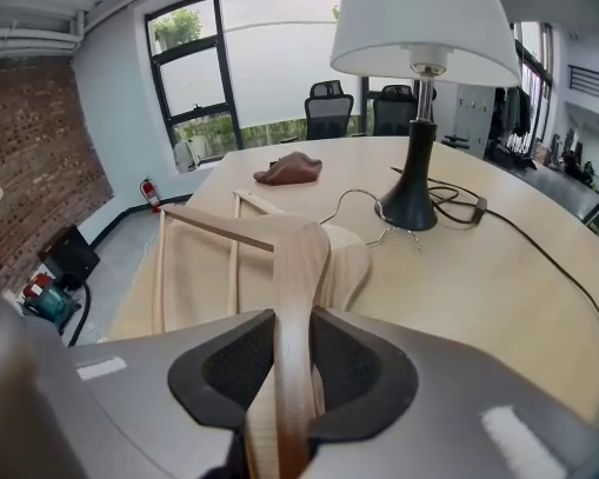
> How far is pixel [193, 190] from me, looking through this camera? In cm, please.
208.1
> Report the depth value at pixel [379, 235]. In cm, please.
22.3
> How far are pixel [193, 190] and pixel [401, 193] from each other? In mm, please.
2489
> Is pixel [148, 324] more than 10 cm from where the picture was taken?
yes
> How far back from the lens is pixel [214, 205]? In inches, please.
12.8
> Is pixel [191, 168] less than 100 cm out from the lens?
no
